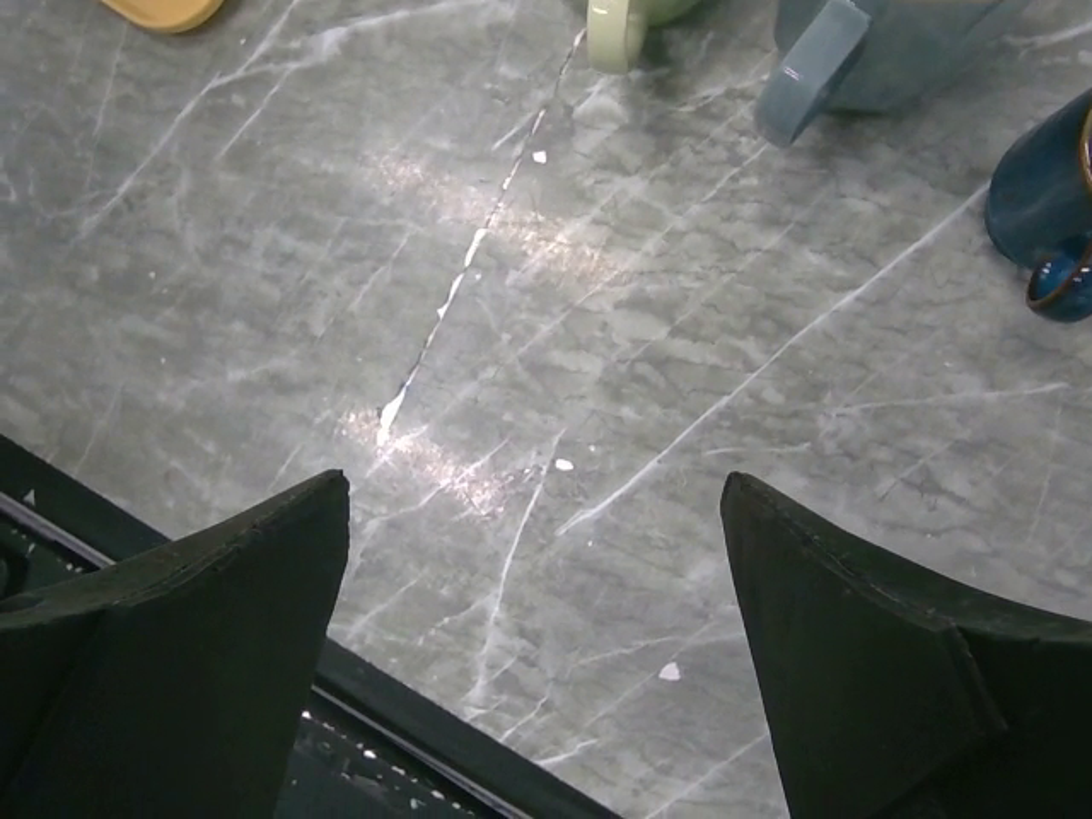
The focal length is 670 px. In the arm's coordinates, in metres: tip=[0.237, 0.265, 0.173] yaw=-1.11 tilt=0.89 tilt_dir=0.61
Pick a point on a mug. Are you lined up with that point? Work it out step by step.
Mug: at (859, 55)
Going straight down, the gripper lands at: (614, 446)
Offset right in the image ≈ 0.086 m
Offset up in the image ≈ 0.128 m
Image right, in the arm's axes = (cos(yaw), sin(yaw)) = (cos(-1.11), sin(-1.11)) = (0.445, -0.896)
Image up, in the arm's axes = (-sin(yaw), cos(yaw)) = (0.896, 0.445)
Move = offset right * image right + offset up * image up = 0.086 * (0.445, -0.896) + 0.128 * (0.896, 0.445) = (0.153, -0.020) m
New position = tip + move = (0.237, 0.265) + (0.153, -0.020) = (0.390, 0.245) m
Length of the move = sqrt(0.153^2 + (-0.020)^2) = 0.154 m
Lined up (within 0.02 m)? 0.154 >= 0.02, so no
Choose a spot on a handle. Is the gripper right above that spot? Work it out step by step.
Handle: at (816, 63)
Going straight down, the gripper lands at: (614, 446)
Offset right in the image ≈ 0.070 m
Offset up in the image ≈ 0.119 m
Image right, in the arm's axes = (cos(yaw), sin(yaw)) = (cos(-1.11), sin(-1.11)) = (0.445, -0.896)
Image up, in the arm's axes = (-sin(yaw), cos(yaw)) = (0.896, 0.445)
Move = offset right * image right + offset up * image up = 0.070 * (0.445, -0.896) + 0.119 * (0.896, 0.445) = (0.138, -0.010) m
New position = tip + move = (0.237, 0.265) + (0.138, -0.010) = (0.375, 0.255) m
Length of the move = sqrt(0.138^2 + (-0.010)^2) = 0.138 m
Lined up (within 0.02 m)? 0.138 >= 0.02, so no
